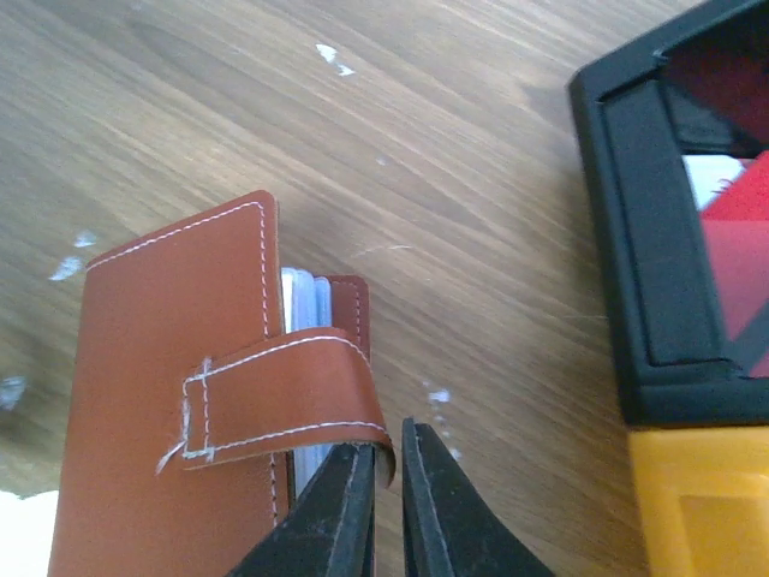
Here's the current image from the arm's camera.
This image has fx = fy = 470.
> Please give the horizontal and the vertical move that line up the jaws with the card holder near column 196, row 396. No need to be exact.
4 centimeters left / 1 centimeter up
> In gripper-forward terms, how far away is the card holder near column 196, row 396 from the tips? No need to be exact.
1 centimeter
